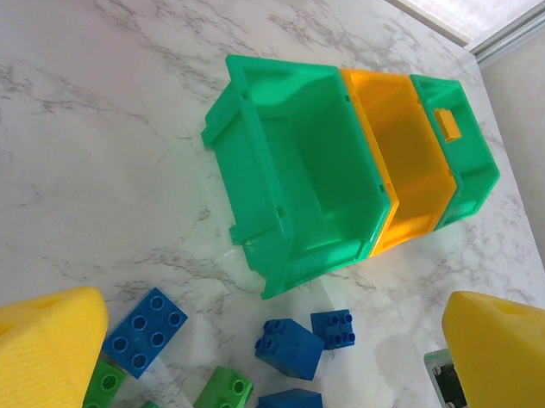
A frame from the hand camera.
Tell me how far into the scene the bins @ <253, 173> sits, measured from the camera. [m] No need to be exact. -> about 0.26 meters
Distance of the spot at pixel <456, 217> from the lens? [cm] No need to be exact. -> about 43 centimeters
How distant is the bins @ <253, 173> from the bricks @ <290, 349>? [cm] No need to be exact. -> about 14 centimeters
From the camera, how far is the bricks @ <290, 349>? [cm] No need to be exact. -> about 25 centimeters
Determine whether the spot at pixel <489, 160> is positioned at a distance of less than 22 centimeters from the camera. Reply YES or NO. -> NO
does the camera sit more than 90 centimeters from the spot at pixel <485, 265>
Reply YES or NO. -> NO
